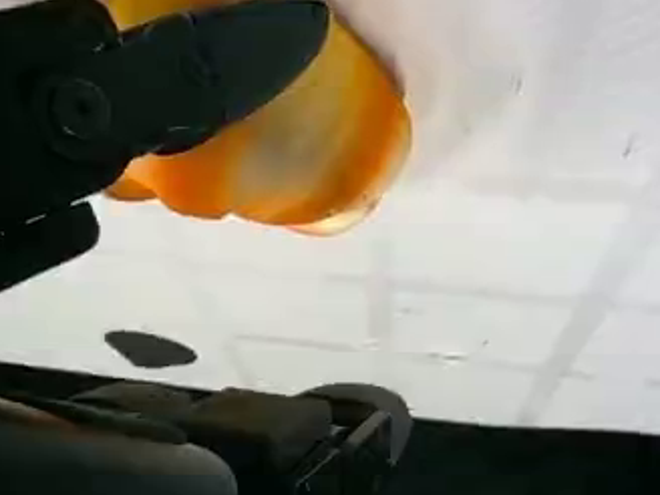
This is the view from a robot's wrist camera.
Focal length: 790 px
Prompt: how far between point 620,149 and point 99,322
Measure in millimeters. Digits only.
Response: 307

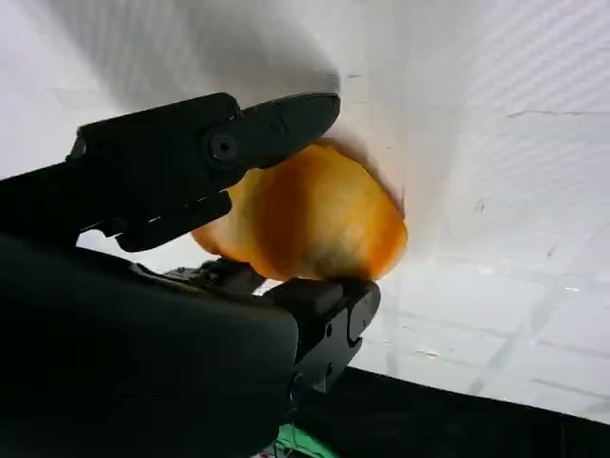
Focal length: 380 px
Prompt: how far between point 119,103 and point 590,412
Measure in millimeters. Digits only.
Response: 435

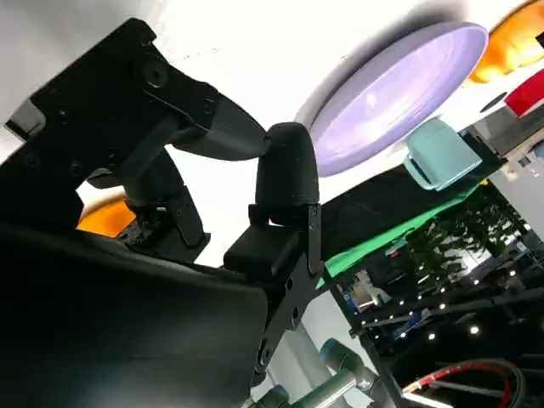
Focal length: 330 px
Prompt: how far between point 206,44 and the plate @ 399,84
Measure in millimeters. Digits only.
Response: 232

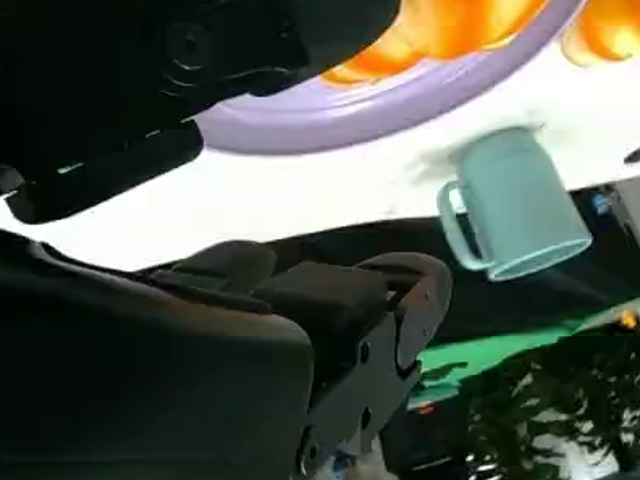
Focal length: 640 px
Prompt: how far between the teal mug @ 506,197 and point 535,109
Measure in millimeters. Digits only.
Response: 66

